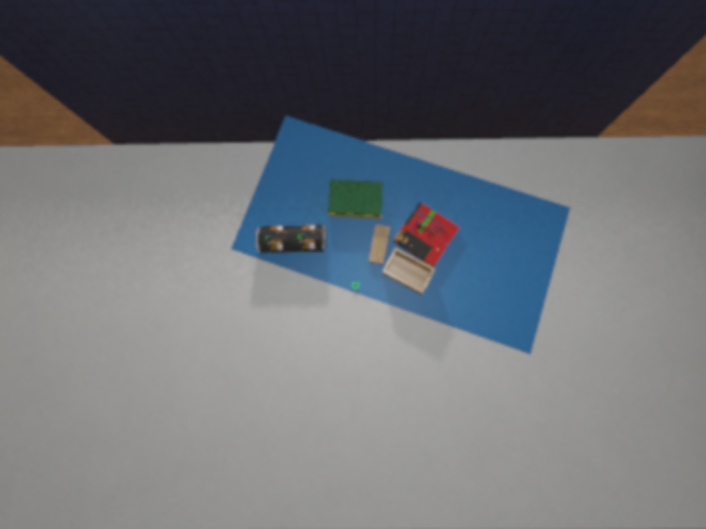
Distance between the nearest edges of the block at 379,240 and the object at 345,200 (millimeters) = 15
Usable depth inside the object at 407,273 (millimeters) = 43
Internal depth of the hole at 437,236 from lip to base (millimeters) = 7
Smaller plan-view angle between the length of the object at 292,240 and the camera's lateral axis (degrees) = 1
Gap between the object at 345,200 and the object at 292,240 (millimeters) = 26
